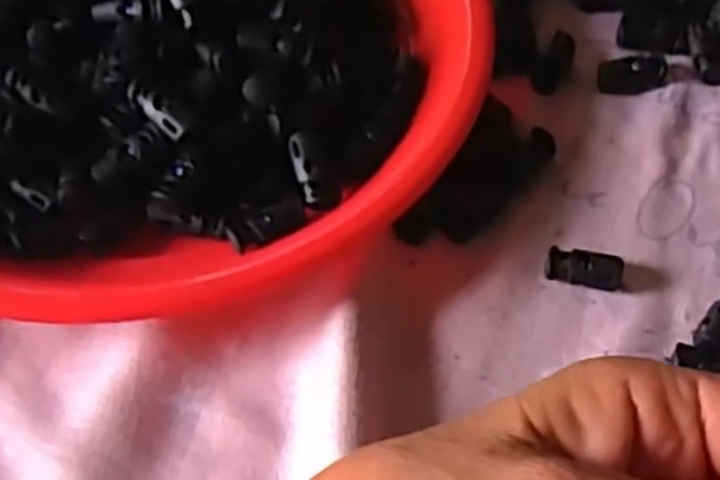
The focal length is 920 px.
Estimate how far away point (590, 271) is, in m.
0.328
